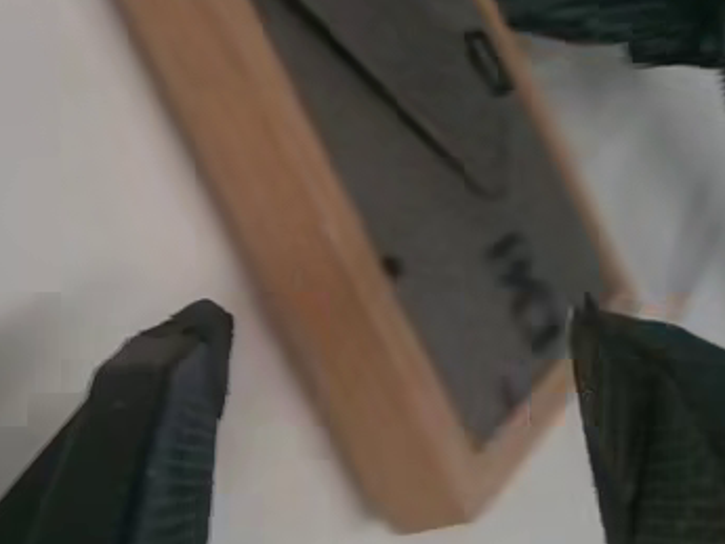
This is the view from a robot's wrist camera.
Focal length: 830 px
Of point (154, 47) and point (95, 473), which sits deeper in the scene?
point (154, 47)
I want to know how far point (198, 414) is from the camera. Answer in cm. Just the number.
8.5
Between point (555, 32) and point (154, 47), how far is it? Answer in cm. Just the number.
17.1
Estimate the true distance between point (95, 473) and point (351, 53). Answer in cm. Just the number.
12.5
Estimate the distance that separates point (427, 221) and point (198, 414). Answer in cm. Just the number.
10.3
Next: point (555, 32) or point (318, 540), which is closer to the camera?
point (318, 540)
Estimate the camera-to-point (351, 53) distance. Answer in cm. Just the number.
17.4
